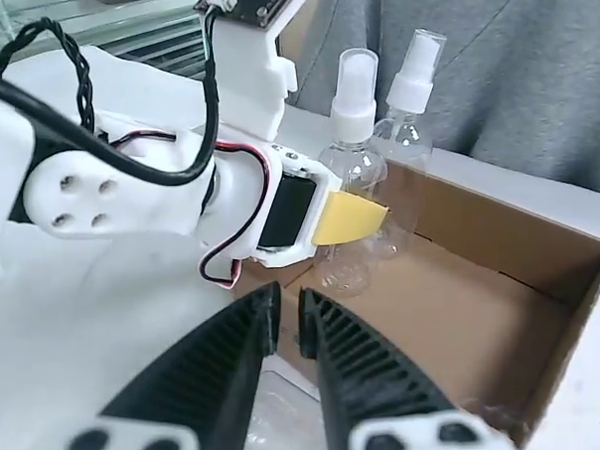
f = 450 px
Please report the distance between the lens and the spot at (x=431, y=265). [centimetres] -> 31.1 centimetres
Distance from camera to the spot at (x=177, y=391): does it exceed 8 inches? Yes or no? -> no
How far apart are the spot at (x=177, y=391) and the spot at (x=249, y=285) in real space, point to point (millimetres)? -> 188 millimetres
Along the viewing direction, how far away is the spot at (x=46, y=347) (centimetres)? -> 25.6 centimetres
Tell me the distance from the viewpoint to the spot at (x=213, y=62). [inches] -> 6.1 inches
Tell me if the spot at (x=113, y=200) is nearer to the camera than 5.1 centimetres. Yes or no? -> no
